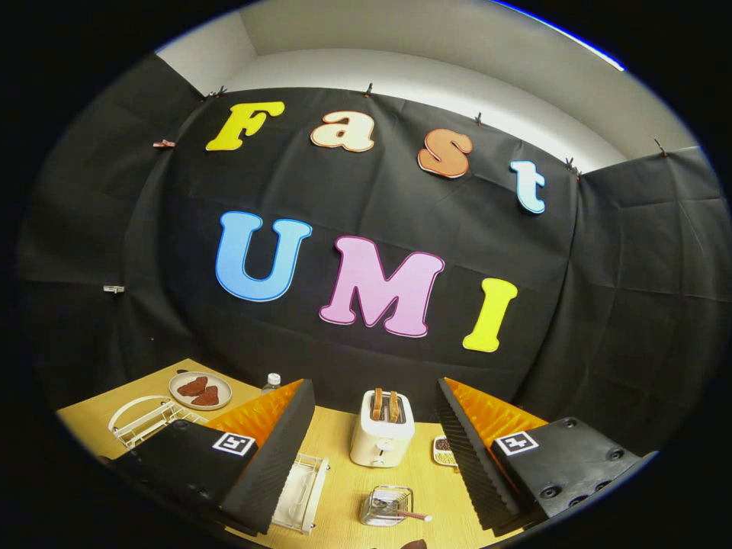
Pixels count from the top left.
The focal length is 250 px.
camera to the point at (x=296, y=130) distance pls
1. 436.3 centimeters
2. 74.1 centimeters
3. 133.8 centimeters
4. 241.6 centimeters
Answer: 2.
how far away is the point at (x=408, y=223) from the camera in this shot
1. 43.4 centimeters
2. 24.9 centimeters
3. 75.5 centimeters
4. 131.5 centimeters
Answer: 3.
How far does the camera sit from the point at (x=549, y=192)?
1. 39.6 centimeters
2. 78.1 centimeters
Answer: 2.
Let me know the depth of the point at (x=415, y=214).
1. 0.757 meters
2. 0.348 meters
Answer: 1.
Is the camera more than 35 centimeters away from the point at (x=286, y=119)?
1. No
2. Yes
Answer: 2.
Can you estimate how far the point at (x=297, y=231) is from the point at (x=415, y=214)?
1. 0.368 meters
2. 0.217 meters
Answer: 1.
